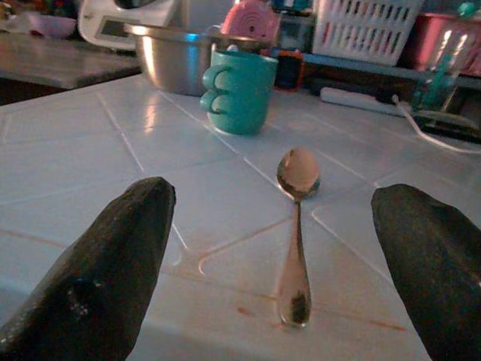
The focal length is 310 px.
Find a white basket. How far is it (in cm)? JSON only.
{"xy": [366, 30], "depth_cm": 68.4}
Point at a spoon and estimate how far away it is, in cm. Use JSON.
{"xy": [297, 169], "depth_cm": 26.6}
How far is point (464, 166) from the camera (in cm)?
38.9
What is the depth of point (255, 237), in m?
0.198
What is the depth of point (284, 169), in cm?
26.7
